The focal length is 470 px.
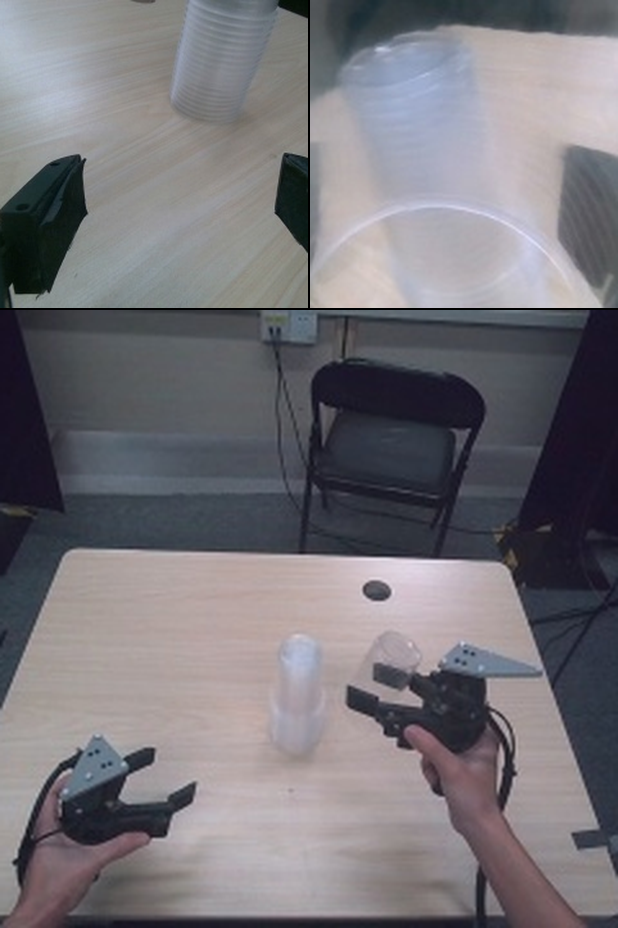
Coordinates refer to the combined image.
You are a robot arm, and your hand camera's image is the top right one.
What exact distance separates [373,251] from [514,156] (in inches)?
0.90

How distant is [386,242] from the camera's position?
6.2 cm

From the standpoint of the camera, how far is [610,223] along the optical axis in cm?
6.8

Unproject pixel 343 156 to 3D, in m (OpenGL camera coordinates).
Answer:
(-0.015, 0.000, -0.057)

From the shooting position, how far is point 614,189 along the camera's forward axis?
0.214ft

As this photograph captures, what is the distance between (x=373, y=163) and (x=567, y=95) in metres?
0.02

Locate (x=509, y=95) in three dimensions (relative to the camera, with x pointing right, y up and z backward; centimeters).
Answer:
(0.5, 0.7, -5.4)

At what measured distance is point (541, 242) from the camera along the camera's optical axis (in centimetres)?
6.5

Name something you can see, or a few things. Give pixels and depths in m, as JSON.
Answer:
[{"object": "cup", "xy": [471, 159], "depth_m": 0.057}]

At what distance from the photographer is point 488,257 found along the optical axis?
64mm

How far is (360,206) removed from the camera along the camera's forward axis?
6.0 cm

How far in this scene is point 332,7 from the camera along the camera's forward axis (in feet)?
0.16

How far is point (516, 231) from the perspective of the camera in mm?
63

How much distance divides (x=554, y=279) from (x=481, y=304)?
0.43 inches

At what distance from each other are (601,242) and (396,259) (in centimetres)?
2.9
